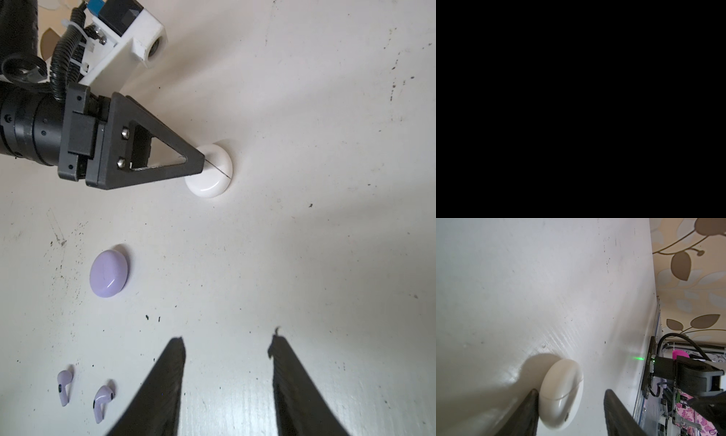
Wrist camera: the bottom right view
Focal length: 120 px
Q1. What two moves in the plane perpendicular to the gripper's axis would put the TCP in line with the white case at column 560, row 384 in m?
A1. 0.008 m to the left, 0.014 m up

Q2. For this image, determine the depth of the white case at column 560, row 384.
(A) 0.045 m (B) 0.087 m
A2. (B) 0.087 m

